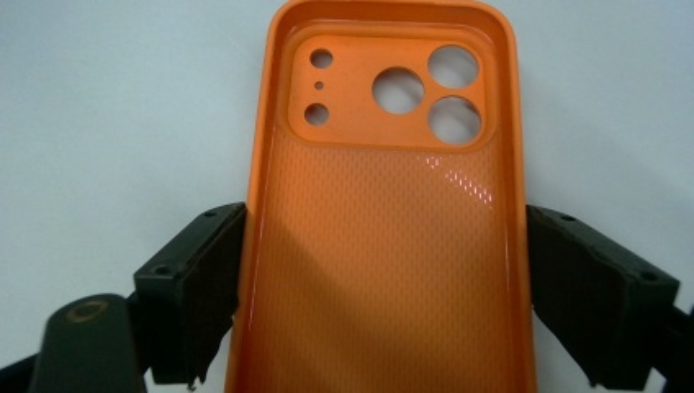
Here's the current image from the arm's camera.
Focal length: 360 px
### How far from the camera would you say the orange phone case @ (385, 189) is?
~92 millimeters

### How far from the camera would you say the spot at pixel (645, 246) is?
~105 millimeters

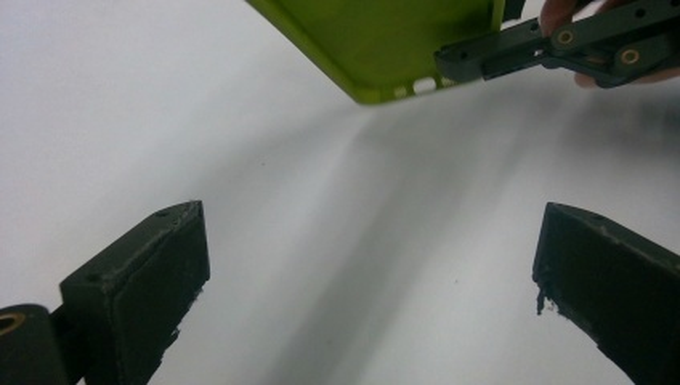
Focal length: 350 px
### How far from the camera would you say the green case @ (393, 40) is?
~152 millimeters

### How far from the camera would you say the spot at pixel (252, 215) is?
~191 millimeters

